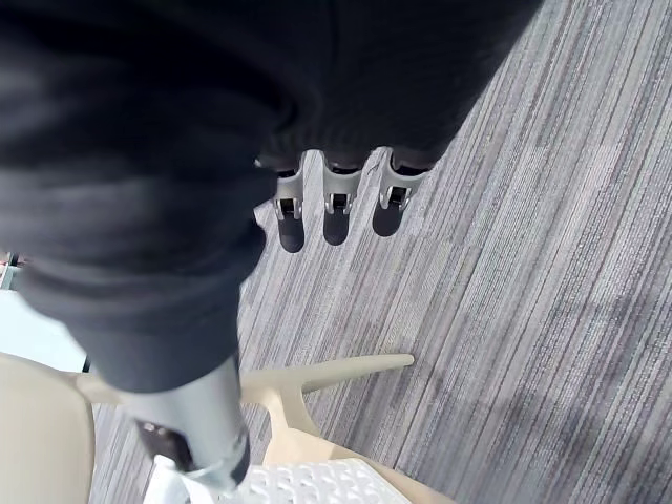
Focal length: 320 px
Prompt: Which one is less deep in the scene, point 638,329 or point 386,291?
Response: Point 638,329.

Prompt: What is the true 3D distance from point 407,254 to point 438,316?
Response: ~15.1cm.

Prompt: Find the depth of point 445,300.
Response: ~61.0cm.

Prompt: depth of point 438,316 relative to point 471,101, how much more
Response: ~54.5cm.

Prompt: What's the camera depth reading for point 407,254?
Response: ~69.2cm.

Prompt: What is the direct line distance between point 471,101 and point 638,329?
Response: ~53.8cm.

Prompt: Tell me how far it is between point 386,291 and point 445,300.
Response: ~13.7cm.

Prompt: Does the gap between the lens and point 614,328 exceed 67cm?
Response: Nope.

